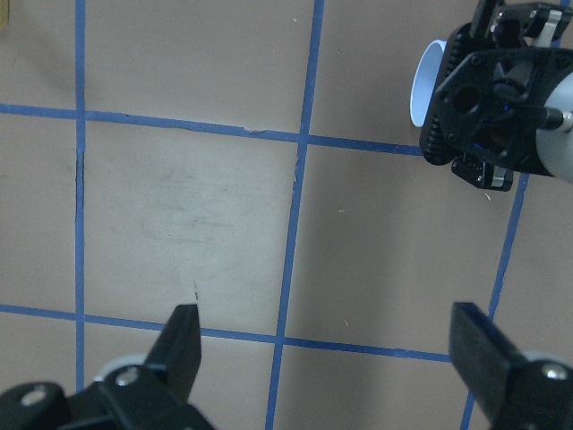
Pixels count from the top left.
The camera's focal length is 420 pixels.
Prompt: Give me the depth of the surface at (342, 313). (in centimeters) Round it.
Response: around 49 centimeters

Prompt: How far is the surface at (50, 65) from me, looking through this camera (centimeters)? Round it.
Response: around 44 centimeters

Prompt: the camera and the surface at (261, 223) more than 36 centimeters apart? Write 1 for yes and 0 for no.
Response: 1

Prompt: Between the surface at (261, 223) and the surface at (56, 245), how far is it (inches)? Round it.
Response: around 9 inches

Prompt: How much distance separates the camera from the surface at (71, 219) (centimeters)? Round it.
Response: around 47 centimeters

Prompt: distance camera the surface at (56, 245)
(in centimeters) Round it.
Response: around 48 centimeters

